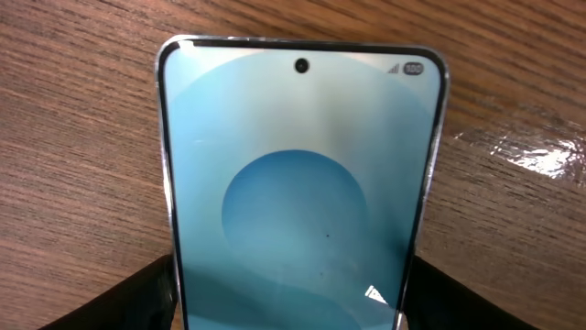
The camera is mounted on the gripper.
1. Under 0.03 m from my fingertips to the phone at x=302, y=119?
No.
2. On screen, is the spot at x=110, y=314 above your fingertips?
No.
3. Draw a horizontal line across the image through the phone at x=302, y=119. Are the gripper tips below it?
Yes.
